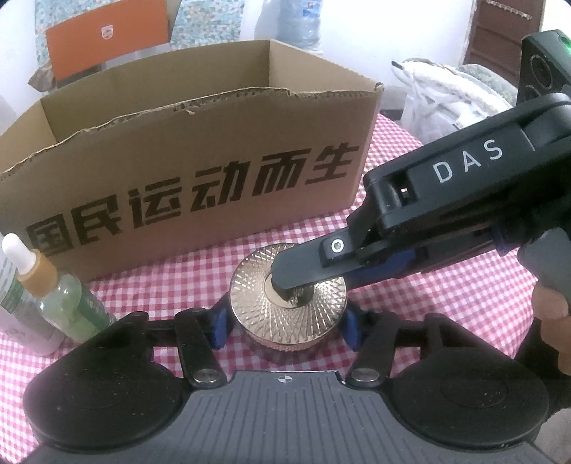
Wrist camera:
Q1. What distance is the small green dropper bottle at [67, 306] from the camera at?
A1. Somewhere near 0.096 m.

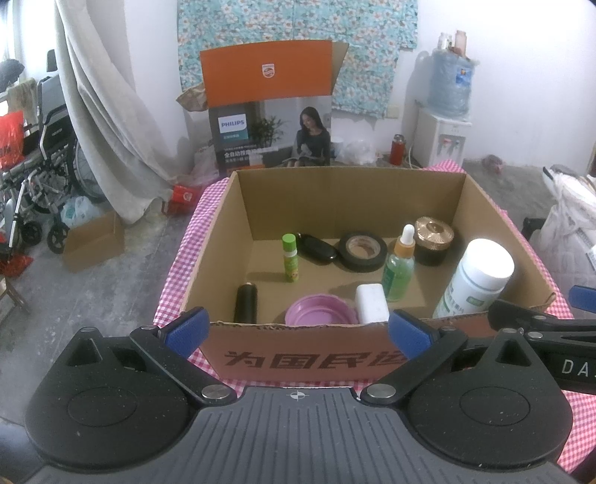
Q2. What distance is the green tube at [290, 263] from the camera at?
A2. Somewhere near 0.308 m.

